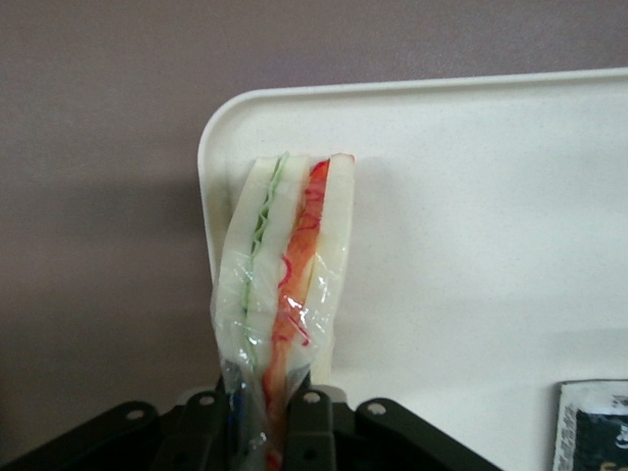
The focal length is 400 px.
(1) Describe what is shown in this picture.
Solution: A black gripper is at a plastic-wrapped sandwich with green and red fillings, over the corner of a white tray on a brownish-grey surface.
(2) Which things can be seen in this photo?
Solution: A wrapped sandwich, a white tray, a black gripper and part of a dark item with a pale edge are in view.
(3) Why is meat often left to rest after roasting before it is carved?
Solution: Resting helps the meat hold on to its juices when it is cut.
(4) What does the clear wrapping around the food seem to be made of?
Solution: Thin transparent plastic
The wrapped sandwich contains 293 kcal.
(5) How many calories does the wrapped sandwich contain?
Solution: The wrapped sandwich contains 293 kcal.
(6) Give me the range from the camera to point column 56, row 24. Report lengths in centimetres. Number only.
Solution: 19.9
